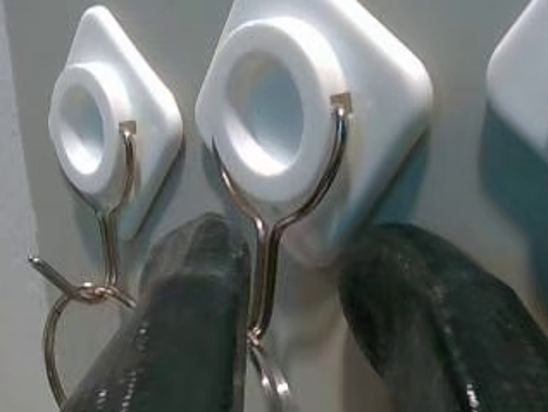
### Does the camera see pixel (168,255) from a shorter distance than pixel (64,230)?
Yep

### In terms of distance to the camera, which is greater: pixel (57,90) or pixel (455,216)?
Pixel (57,90)

### In this picture, how far from the camera is pixel (419,259)?
91 mm

### How much distance separates the camera from pixel (298,335)?
122 mm

